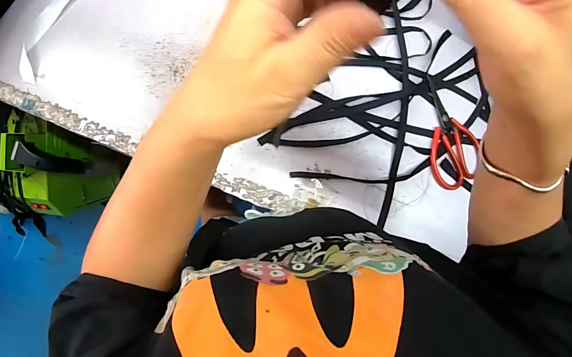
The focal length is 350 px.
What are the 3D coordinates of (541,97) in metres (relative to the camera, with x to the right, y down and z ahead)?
(0.100, -0.030, 0.109)

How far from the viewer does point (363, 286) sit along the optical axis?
219 millimetres

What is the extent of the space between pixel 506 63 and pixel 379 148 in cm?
43.0

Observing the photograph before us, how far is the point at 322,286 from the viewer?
0.751 feet

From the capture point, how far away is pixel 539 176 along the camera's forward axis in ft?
0.551

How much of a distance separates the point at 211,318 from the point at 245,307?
2.2 cm

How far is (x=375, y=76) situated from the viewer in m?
0.531

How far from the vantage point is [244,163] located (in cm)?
50.5

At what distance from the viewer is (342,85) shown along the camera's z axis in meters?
0.521

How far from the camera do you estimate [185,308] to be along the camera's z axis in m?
0.205

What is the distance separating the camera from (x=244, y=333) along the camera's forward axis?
0.192 metres

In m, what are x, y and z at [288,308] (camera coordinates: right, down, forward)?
(0.002, 0.079, 0.205)

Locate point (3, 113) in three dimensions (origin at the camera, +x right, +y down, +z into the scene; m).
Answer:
(-0.779, -0.174, 0.735)

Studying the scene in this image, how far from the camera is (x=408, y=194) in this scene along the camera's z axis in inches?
20.98

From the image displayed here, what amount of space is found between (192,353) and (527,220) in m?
0.251
